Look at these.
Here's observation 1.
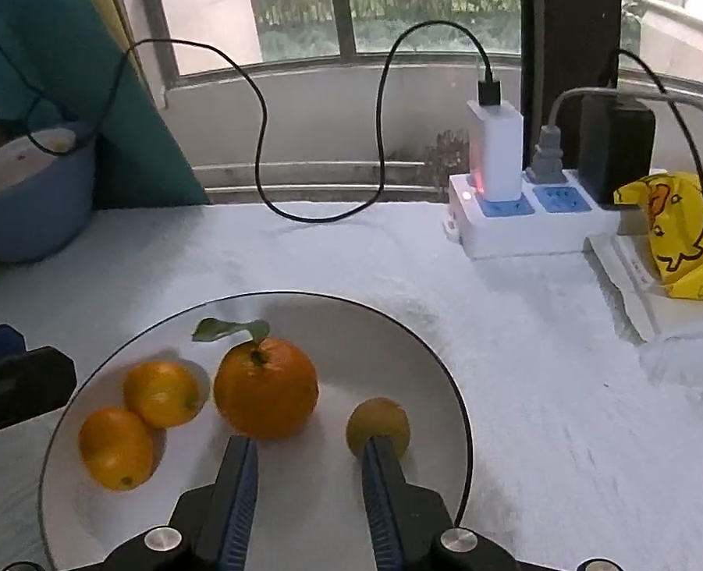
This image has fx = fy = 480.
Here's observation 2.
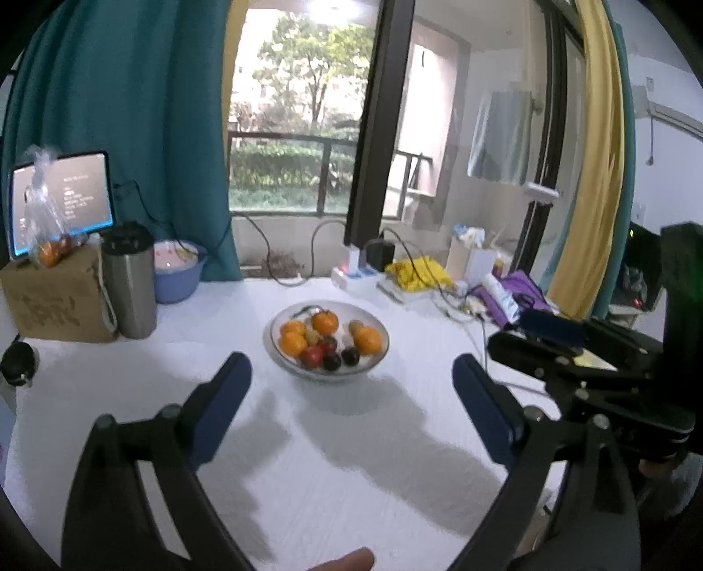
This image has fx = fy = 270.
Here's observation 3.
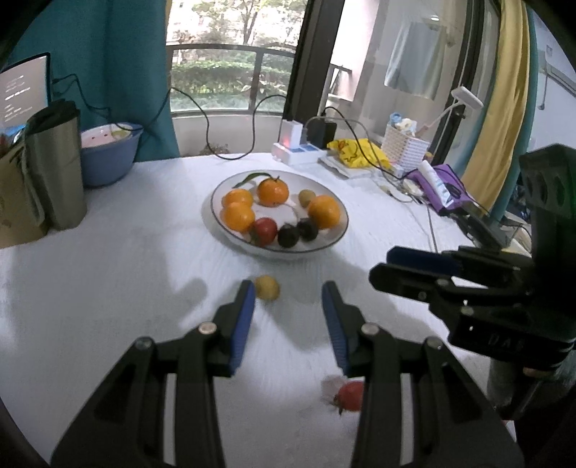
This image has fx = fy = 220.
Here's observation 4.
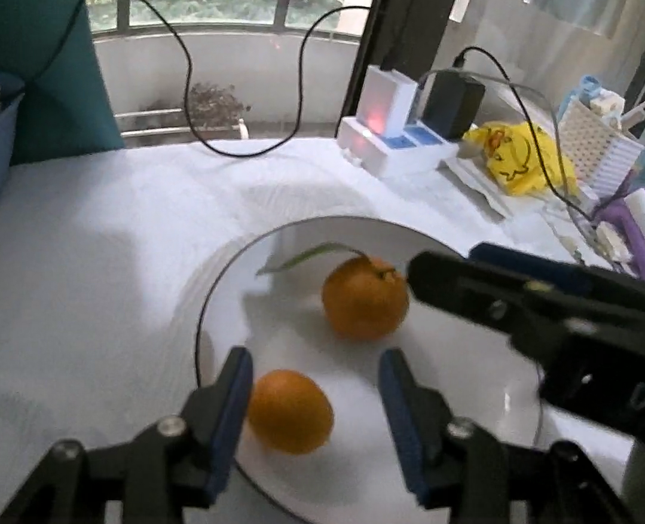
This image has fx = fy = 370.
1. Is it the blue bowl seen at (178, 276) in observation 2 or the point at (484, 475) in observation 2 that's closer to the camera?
The point at (484, 475) in observation 2.
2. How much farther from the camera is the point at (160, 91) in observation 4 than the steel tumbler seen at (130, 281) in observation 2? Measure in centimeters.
116.5 cm.
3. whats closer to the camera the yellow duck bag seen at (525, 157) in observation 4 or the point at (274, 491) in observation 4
The point at (274, 491) in observation 4.
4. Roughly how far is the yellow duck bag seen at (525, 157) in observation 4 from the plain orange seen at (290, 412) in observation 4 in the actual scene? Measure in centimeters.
30.9 cm.
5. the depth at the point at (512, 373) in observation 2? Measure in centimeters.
38.0 cm.
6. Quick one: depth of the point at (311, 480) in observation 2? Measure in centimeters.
21.4 cm.
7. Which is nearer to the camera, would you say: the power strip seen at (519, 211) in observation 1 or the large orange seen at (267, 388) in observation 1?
The large orange.
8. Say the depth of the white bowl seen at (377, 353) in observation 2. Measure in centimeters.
38.0 cm.
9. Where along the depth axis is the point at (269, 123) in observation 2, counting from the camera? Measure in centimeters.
54.1 cm.
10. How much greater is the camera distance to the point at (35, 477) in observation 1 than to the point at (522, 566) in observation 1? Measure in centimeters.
12.0 cm.
